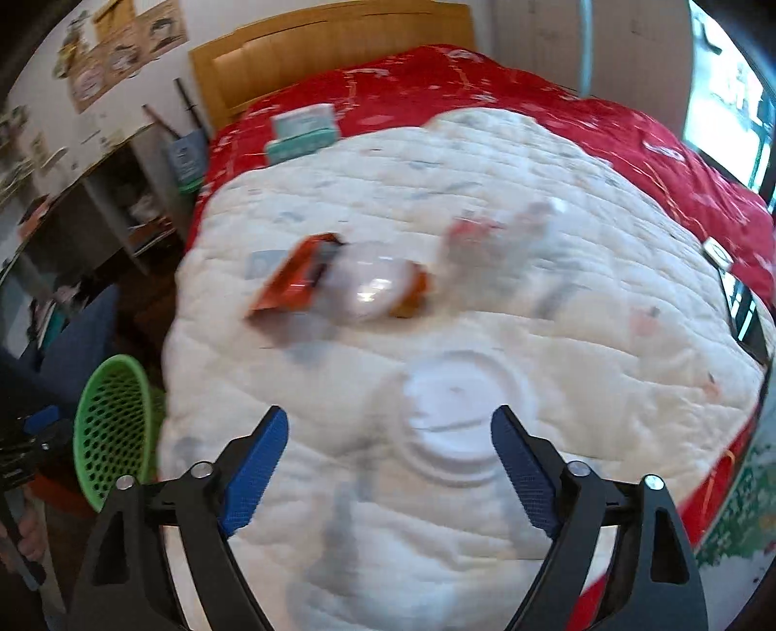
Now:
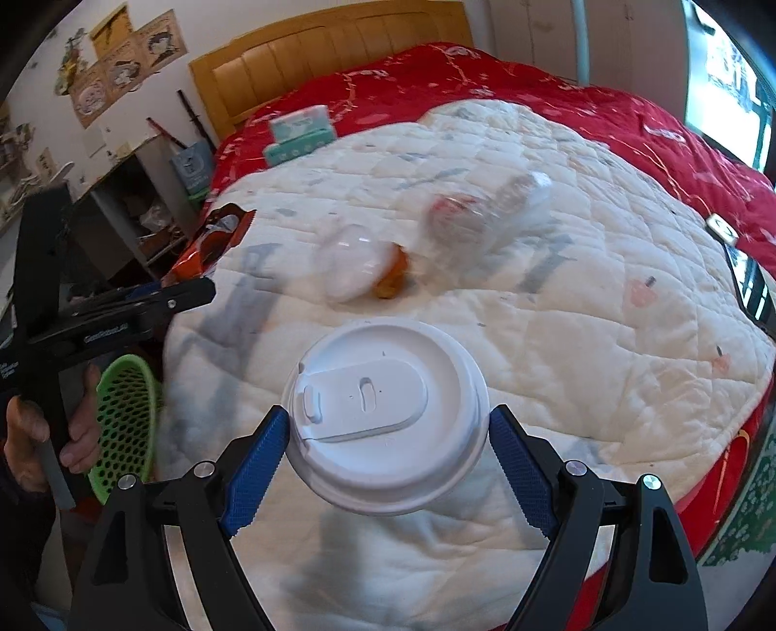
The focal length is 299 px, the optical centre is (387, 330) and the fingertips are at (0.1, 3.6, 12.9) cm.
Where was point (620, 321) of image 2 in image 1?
[625, 350]
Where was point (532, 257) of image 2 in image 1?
[545, 282]
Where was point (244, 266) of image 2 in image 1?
[250, 273]
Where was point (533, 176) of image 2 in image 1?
[551, 203]
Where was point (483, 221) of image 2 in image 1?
[504, 247]
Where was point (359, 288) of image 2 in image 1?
[381, 309]
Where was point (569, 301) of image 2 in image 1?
[581, 329]
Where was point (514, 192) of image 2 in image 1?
[534, 218]
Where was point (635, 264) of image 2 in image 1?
[640, 293]
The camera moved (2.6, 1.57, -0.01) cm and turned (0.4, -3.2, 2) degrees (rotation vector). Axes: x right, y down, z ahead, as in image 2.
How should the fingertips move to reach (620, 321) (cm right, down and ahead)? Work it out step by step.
Match in image 1: (625, 350)
Lens distortion: too large to triangulate
Estimated depth ≈ 15.7 cm
Right of the camera ≈ 15.8 cm
Down from the camera ≈ -0.6 cm
From the fingertips = (right, down, depth) - fingertips = (15.8, -0.6, 15.7) - (0.1, 3.6, 12.9) = (15.7, -4.2, 2.8) cm
Between the fingers? no
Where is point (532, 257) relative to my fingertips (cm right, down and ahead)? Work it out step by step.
Match in image 1: (545, 282)
Lens distortion: too large to triangulate
Estimated depth ≈ 21.4 cm
Right of the camera ≈ 11.6 cm
Down from the camera ≈ -5.8 cm
From the fingertips = (right, down, depth) - fingertips = (11.6, -5.8, 21.4) - (0.1, 3.6, 12.9) = (11.5, -9.4, 8.5) cm
Between the fingers? no
